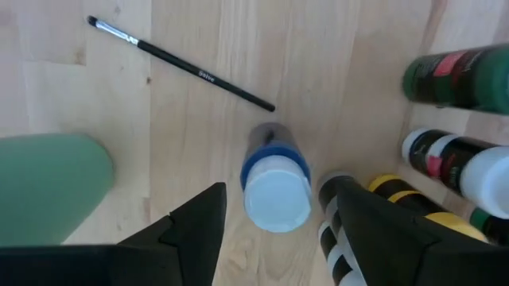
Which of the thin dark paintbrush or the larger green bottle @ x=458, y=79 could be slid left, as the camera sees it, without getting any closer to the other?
the thin dark paintbrush

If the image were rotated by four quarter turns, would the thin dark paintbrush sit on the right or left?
left

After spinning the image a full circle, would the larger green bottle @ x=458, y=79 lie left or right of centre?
right

